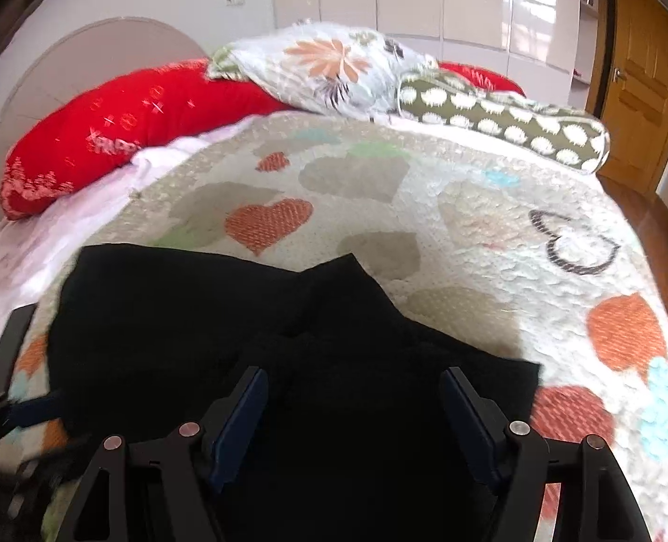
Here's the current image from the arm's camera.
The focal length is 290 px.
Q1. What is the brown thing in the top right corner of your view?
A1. A wooden door

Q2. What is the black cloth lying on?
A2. The black cloth is lying on the quilt that covers the bed.

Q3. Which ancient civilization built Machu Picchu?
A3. The Inca

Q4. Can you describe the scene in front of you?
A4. I'm looking at a bed covered with a pale quilt decorated with hearts, with a black piece of fabric spread out close to me. Several pillows are piled toward the headboard, including red ones and patterned ones. Behind the bed there are light-coloured cabinets and a wooden door.

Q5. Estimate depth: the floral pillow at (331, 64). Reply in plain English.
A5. Depth: 0.497 m.

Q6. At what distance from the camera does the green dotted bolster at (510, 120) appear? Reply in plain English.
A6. 0.380 m.

